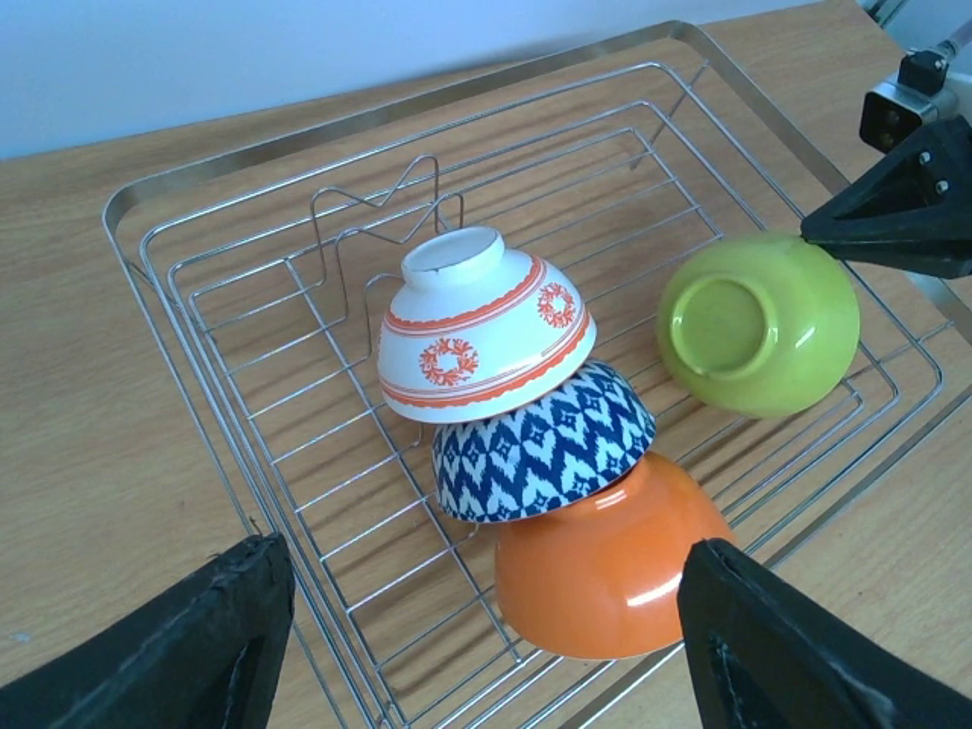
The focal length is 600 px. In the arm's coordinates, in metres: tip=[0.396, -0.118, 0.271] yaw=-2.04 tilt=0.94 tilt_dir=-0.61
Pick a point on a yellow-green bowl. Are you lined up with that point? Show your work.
Yellow-green bowl: at (757, 333)
Spot straight below the gripper: (395, 635)
Gap right in the picture ≈ 0.168 m
Gap up in the picture ≈ 0.141 m
Picture right, in the arm's axes = (cos(yaw), sin(yaw)) = (cos(-2.04), sin(-2.04)) = (-0.452, -0.892)
Picture up, in the arm's axes = (-sin(yaw), cos(yaw)) = (0.892, -0.452)
Move = gap right × picture right + gap up × picture up = 0.168 × (-0.452, -0.892) + 0.141 × (0.892, -0.452) = (0.050, -0.214) m
Target = tip + move = (0.396, -0.118) + (0.050, -0.214) = (0.446, -0.332) m
Distance to move = √(0.050² + (-0.214)²) = 0.220 m
Lined up (within 0.02 m)? 0.220 ≥ 0.02, so no
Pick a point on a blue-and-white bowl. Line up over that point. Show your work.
Blue-and-white bowl: at (527, 462)
Spot straight below the gripper: (395, 635)
Gap right in the picture ≈ 0.043 m
Gap up in the picture ≈ 0.063 m
Picture right, in the arm's axes = (cos(yaw), sin(yaw)) = (cos(-2.04), sin(-2.04)) = (-0.452, -0.892)
Picture up, in the arm's axes = (-sin(yaw), cos(yaw)) = (0.892, -0.452)
Move = gap right × picture right + gap up × picture up = 0.043 × (-0.452, -0.892) + 0.063 × (0.892, -0.452) = (0.037, -0.067) m
Target = tip + move = (0.396, -0.118) + (0.037, -0.067) = (0.433, -0.185) m
Distance to move = √(0.037² + (-0.067)²) = 0.077 m
Lined up before the move (within 0.02 m)? 0.077 ≥ 0.02, so no
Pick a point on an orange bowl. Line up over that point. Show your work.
Orange bowl: at (588, 570)
Spot straight below the gripper: (395, 635)
Gap right in the picture ≈ 0.070 m
Gap up in the picture ≈ 0.022 m
Picture right, in the arm's axes = (cos(yaw), sin(yaw)) = (cos(-2.04), sin(-2.04)) = (-0.452, -0.892)
Picture up, in the arm's axes = (-sin(yaw), cos(yaw)) = (0.892, -0.452)
Move = gap right × picture right + gap up × picture up = 0.070 × (-0.452, -0.892) + 0.022 × (0.892, -0.452) = (-0.012, -0.072) m
Target = tip + move = (0.396, -0.118) + (-0.012, -0.072) = (0.384, -0.190) m
Distance to move = √((-0.012)² + (-0.072)²) = 0.073 m
Lined up before the move (within 0.02 m)? 0.073 ≥ 0.02, so no
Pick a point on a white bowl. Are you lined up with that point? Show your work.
White bowl: at (488, 327)
Spot straight below the gripper: (395, 635)
Gap right in the picture ≈ 0.022 m
Gap up in the picture ≈ 0.116 m
Picture right, in the arm's axes = (cos(yaw), sin(yaw)) = (cos(-2.04), sin(-2.04)) = (-0.452, -0.892)
Picture up, in the arm's axes = (-sin(yaw), cos(yaw)) = (0.892, -0.452)
Move = gap right × picture right + gap up × picture up = 0.022 × (-0.452, -0.892) + 0.116 × (0.892, -0.452) = (0.094, -0.072) m
Target = tip + move = (0.396, -0.118) + (0.094, -0.072) = (0.490, -0.190) m
Distance to move = √(0.094² + (-0.072)²) = 0.118 m
Lined up (within 0.02 m)? 0.118 ≥ 0.02, so no
